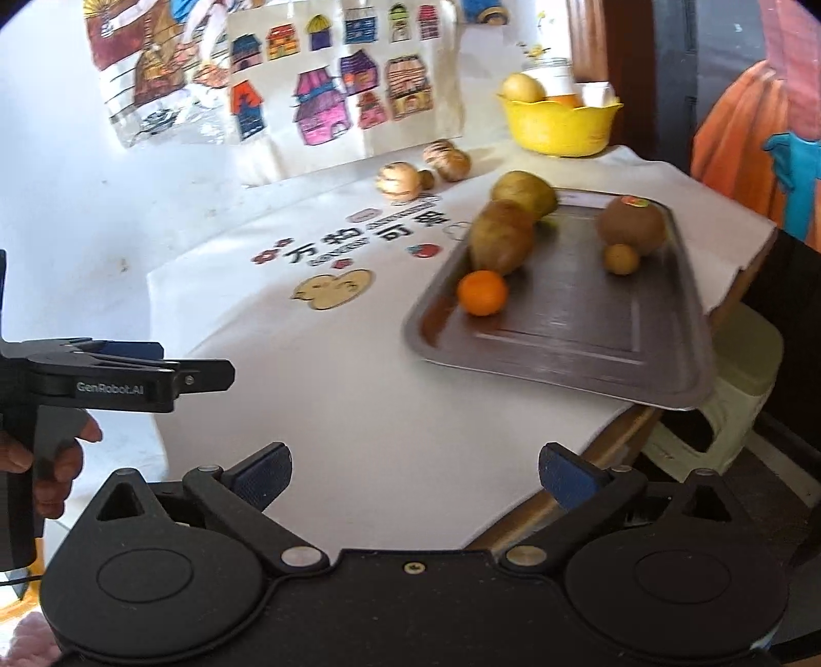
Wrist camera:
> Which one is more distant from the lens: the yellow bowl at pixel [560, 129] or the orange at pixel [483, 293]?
the yellow bowl
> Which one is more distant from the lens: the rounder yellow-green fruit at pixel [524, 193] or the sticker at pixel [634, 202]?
the rounder yellow-green fruit
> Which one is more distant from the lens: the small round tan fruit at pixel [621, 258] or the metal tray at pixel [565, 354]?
the small round tan fruit
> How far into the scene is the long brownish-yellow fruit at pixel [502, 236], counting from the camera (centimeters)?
about 27 cm
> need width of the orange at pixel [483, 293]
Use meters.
about 0.04 m
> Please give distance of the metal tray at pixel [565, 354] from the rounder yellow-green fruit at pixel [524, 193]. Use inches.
about 7 in
